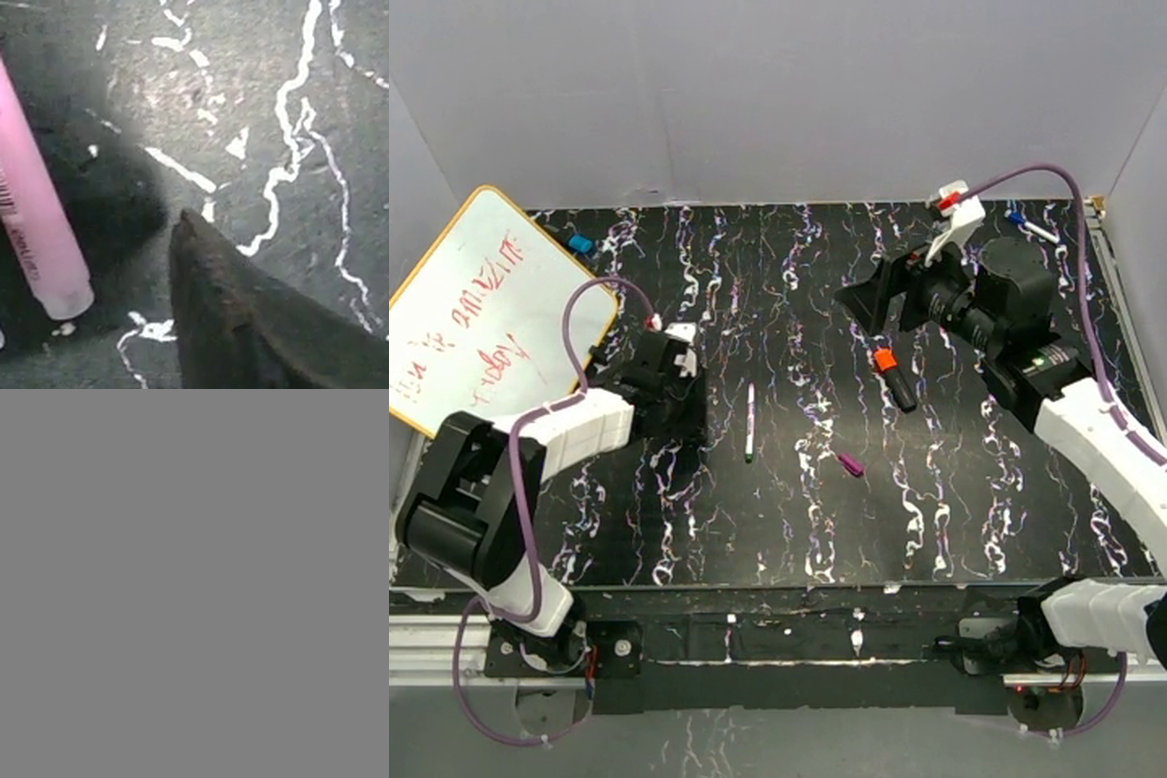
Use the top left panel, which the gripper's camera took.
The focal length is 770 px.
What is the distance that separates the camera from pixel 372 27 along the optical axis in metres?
0.157

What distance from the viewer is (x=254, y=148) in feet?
0.522

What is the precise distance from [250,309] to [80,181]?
0.064 meters

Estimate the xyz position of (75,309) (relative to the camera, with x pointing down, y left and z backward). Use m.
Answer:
(0.022, 0.023, -0.150)

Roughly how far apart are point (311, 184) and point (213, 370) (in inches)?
3.21

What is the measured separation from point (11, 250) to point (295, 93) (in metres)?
0.065

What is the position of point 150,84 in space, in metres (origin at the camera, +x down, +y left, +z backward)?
(-0.021, 0.009, -0.147)

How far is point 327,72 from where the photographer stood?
15.8 centimetres

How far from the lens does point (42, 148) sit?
0.145 metres

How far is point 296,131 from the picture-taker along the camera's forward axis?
161mm

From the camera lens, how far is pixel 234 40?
149 mm

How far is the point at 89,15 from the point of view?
0.139m

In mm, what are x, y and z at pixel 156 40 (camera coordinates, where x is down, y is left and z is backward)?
(-29, 7, -144)

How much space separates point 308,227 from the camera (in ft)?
0.557

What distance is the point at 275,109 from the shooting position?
0.516ft

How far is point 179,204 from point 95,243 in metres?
0.019
